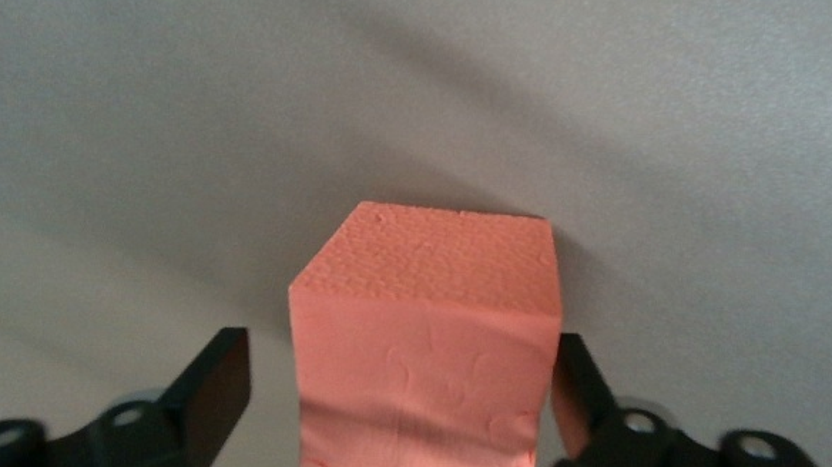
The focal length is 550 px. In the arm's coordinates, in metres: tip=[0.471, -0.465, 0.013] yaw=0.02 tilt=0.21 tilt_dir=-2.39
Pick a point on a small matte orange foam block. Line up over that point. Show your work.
Small matte orange foam block: at (426, 309)
Spot straight below the gripper: (401, 367)
Error right in the picture ≈ 0.015 m
Error up in the picture ≈ 0.041 m
Picture right, in the arm's axes = (cos(yaw), sin(yaw)) = (cos(0.02), sin(0.02)) = (1.000, 0.020)
Picture up, in the arm's axes = (-sin(yaw), cos(yaw)) = (-0.020, 1.000)
Move = error right × picture right + error up × picture up = 0.015 × (1.000, 0.020) + 0.041 × (-0.020, 1.000) = (0.014, 0.041) m
Goal = tip + move = (0.471, -0.465) + (0.014, 0.041) = (0.485, -0.424) m
Length of the move = √(0.014² + 0.041²) = 0.043 m
Lined up before the move (within 0.02 m)? 0.043 ≥ 0.02, so no
